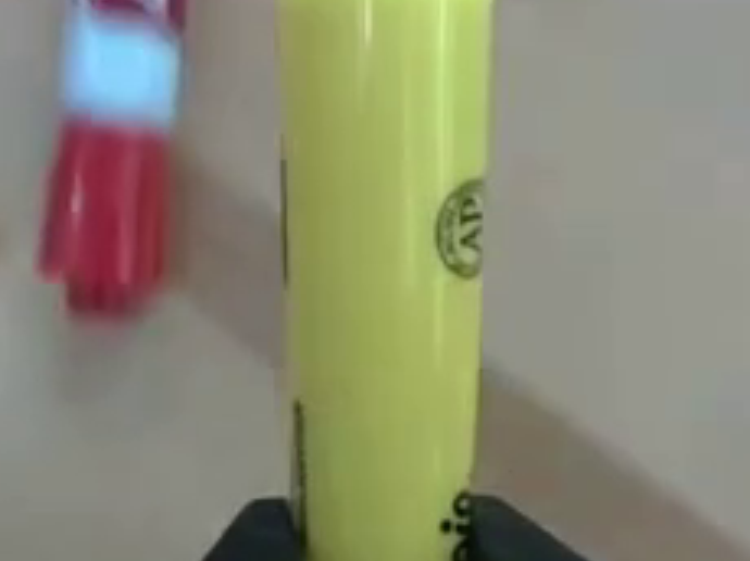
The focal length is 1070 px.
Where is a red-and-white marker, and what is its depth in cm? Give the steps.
Pixel: (122, 53)
Edges: (65, 48), (182, 58)
Size in pixels = √((182 − 65)² + (58 − 48)²) = 117 px
Real size ≈ 1.7 cm
Depth = focal length × real size ÷ size in pixels = 1070 × 1.7 ÷ 117 = 15.5 cm
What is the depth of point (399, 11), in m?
0.083
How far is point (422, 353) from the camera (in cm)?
8.9
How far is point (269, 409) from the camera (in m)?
0.170
